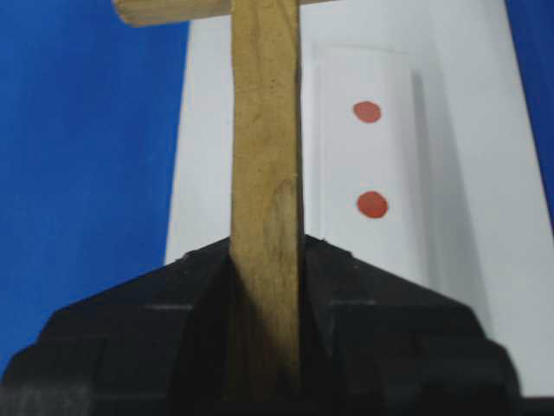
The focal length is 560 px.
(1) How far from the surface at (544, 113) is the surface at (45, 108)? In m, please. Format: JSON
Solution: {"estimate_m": 0.317}
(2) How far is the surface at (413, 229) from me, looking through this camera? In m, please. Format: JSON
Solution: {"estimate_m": 0.303}
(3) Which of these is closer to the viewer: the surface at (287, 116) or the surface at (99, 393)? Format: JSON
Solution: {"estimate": "surface at (99, 393)"}
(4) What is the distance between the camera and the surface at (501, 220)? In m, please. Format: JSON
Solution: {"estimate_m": 0.329}
